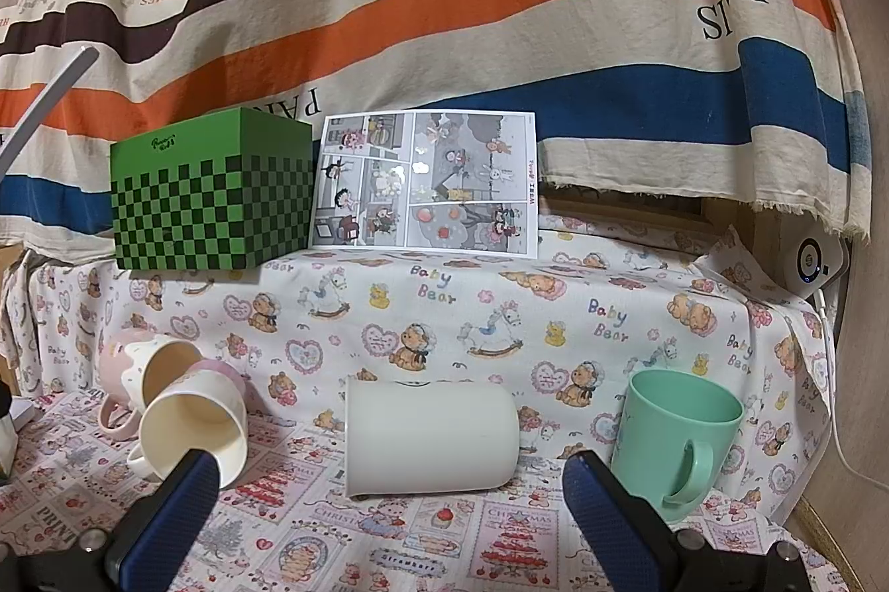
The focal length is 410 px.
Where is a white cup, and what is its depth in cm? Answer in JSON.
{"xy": [437, 436], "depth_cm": 23.8}
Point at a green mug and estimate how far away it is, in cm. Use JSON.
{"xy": [680, 421], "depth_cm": 19.1}
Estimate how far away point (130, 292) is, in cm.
36.2
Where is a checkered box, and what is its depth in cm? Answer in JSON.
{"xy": [213, 191], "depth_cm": 28.9}
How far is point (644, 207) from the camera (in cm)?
35.5
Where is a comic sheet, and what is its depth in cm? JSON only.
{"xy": [422, 179], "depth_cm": 37.8}
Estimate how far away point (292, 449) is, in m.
0.319
